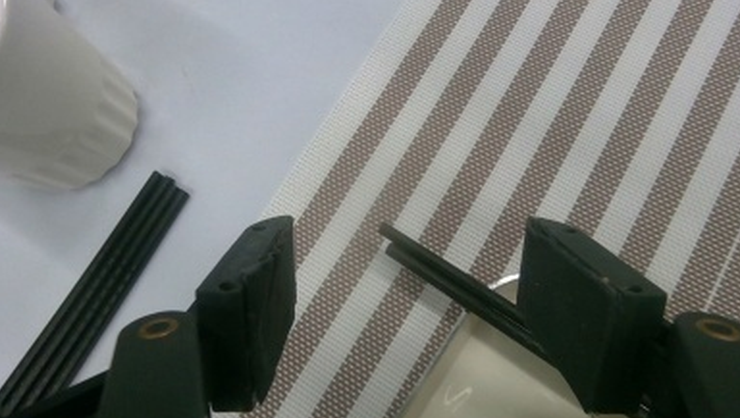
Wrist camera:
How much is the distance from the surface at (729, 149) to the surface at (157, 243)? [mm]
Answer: 232 millimetres
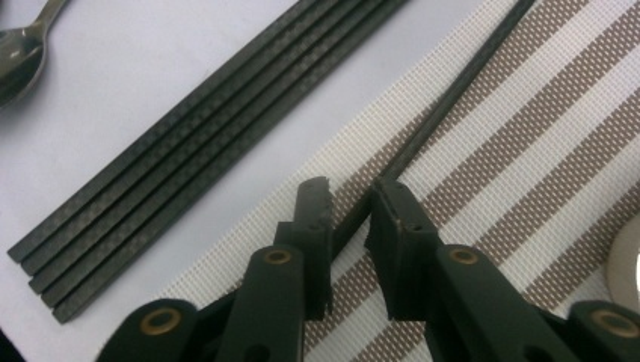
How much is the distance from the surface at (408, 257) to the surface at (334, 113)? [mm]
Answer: 63 millimetres
